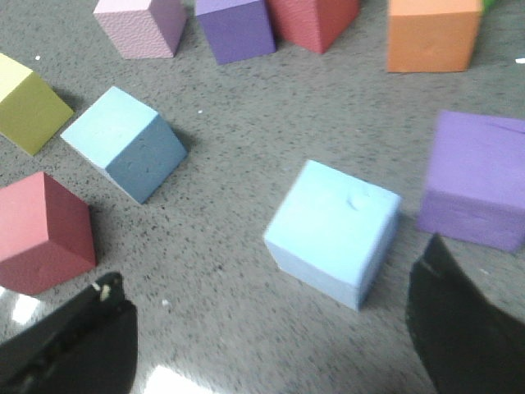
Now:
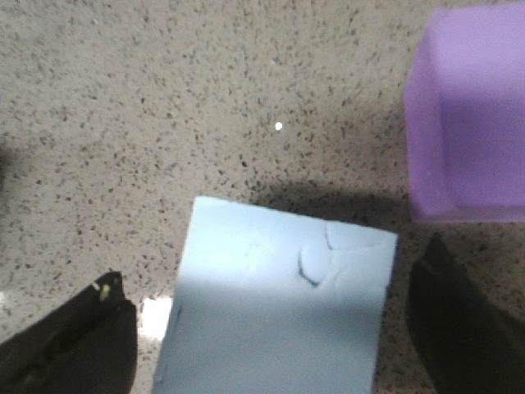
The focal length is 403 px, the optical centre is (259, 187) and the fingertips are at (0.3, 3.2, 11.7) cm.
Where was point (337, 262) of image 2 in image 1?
[367, 201]
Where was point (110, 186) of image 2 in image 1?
[247, 170]
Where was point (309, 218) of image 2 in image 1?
[359, 180]
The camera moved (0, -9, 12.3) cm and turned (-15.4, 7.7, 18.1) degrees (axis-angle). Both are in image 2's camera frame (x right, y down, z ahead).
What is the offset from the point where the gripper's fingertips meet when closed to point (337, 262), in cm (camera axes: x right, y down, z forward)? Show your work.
Match in image 1: (367, 201)
Lens distortion: small
Without the rotation = (367, 201) rotated by (15.4, -7.7, -18.1) degrees = (296, 67)
Disparity in y = 67 - 262 = -195 px
Pixels from centre = 67 - 187 = -120 px
Depth = (focal length * move down - pixels from centre * move ahead) / disparity = (403 * (-9) - (-120) * 12.3) / (-195) = (-3627 - (-1476)) / (-195) = -2151 / (-195) = 11.0 cm
Right of the camera = (x - centre x) * depth / focal length = (337 - 259) * 11.0 / 403 = 2.1 cm
Down from the camera = (y - centre y) * depth / focal length = (262 - 187) * 11.0 / 403 = 2.0 cm
Offset = (right, down, depth) - fingertips = (2.1, 2.0, 11.0) - (0.3, 3.2, 11.7) = (1.8, -1.2, -0.7) cm
Between the fingers? maybe
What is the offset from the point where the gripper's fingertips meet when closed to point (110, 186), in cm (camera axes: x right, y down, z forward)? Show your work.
Match in image 1: (247, 170)
Lens distortion: small
Without the rotation = (247, 170) rotated by (15.4, -7.7, -18.1) degrees = (168, 72)
Disparity in y = 72 - 186 = -114 px
Pixels from centre = 72 - 187 = -115 px
Depth = (focal length * move down - pixels from centre * move ahead) / disparity = (403 * (-9) - (-115) * 12.3) / (-114) = (-3627 - (-1414.5)) / (-114) = -2212.5 / (-114) = 19.4 cm
Right of the camera = (x - centre x) * depth / focal length = (110 - 259) * 19.4 / 403 = -7.2 cm
Down from the camera = (y - centre y) * depth / focal length = (186 - 187) * 19.4 / 403 = 0.0 cm
Offset = (right, down, depth) - fingertips = (-7.2, 0.0, 19.4) - (0.3, 3.2, 11.7) = (-7.5, -3.2, 7.7) cm
Between the fingers? no
